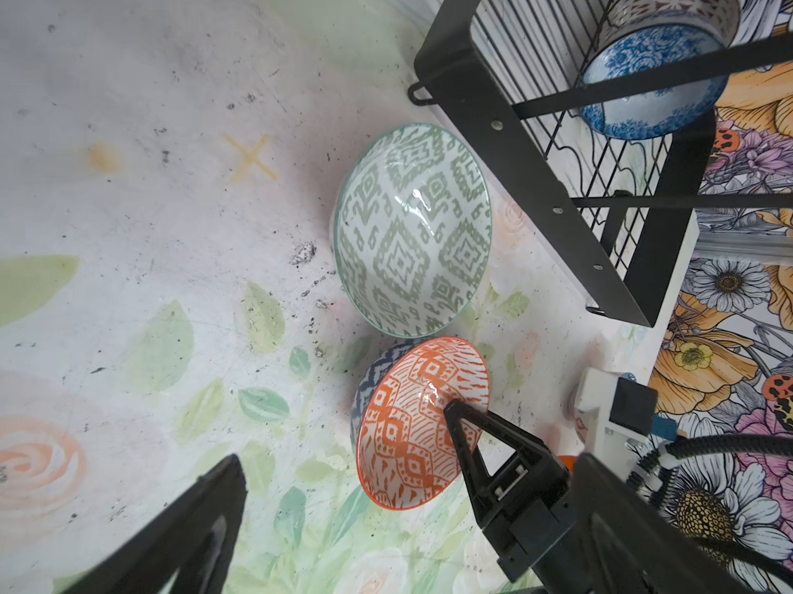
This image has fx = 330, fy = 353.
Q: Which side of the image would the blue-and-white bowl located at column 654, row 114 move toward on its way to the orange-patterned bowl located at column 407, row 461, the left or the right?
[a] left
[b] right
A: a
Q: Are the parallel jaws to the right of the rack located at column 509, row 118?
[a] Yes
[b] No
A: b
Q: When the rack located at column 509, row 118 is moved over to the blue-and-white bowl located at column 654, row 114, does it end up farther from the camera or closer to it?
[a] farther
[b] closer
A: a
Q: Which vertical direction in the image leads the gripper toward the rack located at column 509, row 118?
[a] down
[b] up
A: b
